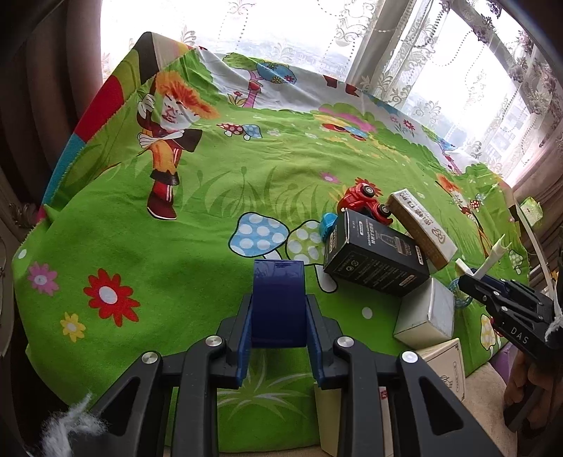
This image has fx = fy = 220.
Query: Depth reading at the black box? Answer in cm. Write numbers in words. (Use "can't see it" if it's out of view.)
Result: Fourteen centimetres.
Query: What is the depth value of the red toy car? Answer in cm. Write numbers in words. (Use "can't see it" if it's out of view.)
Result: Nineteen centimetres.
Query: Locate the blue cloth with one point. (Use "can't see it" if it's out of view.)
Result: can't see it
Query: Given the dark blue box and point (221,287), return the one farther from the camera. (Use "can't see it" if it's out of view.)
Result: Point (221,287).
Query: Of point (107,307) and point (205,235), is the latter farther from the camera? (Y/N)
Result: Y.
